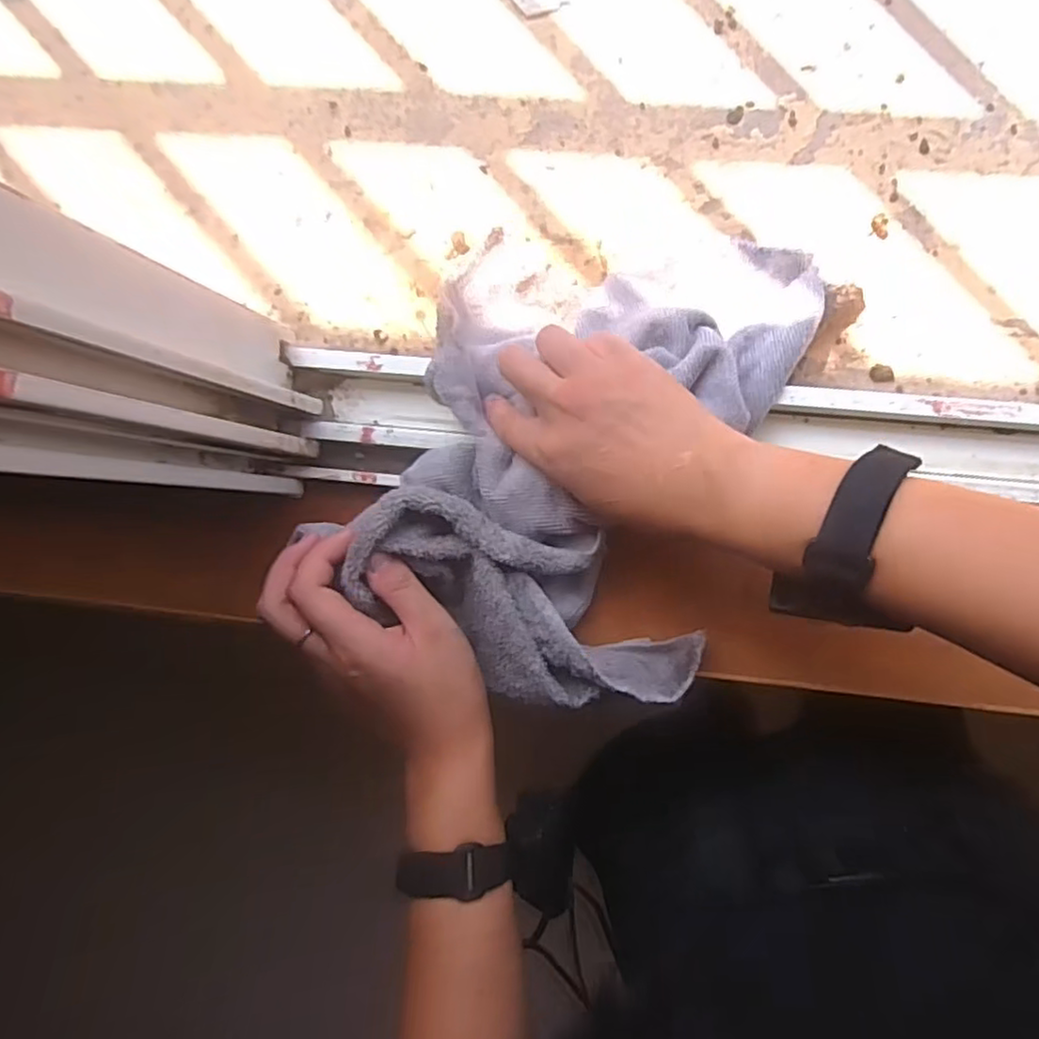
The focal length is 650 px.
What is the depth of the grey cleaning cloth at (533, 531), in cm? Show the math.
Edges: (716, 245), (556, 708)
Physical size ≈ 28.7 cm
Size in pixels = √((716 - 556)² + (708 - 245)²) = 490 px
Depth = focal length × physical size / size in pixels = 650 × 28.7 / 490 = 38.1 cm
